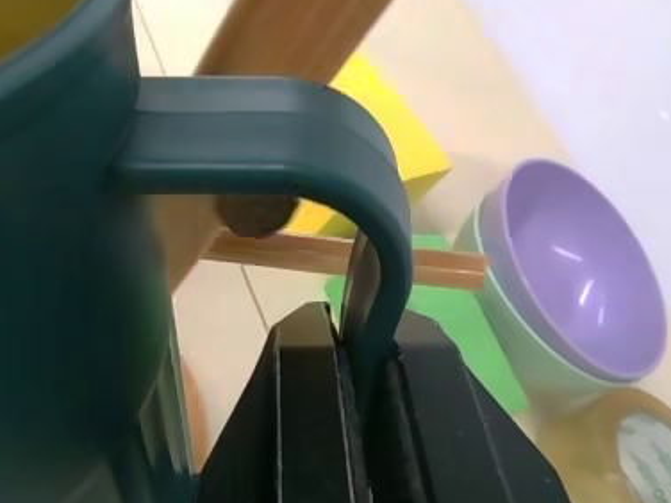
Looking at this photo, what's the depth of point x=122, y=20?
a) 2.5 inches
b) 4.6 inches
a)
Could you estimate how far point x=491, y=420 is from the camera?
a) 1.8 inches
b) 0.8 inches
c) 1.2 inches
d) 2.7 inches
d)
Would you say point x=216, y=54 or point x=41, y=40 is farther from the camera?
a) point x=216, y=54
b) point x=41, y=40
a)
For the log: distance between point x=511, y=311 and point x=122, y=20?
a) 54.7 inches
b) 12.5 inches
c) 26.2 inches
d) 6.0 inches
b)
Pick the farther one: point x=106, y=188 or point x=636, y=491.
a) point x=636, y=491
b) point x=106, y=188
a)
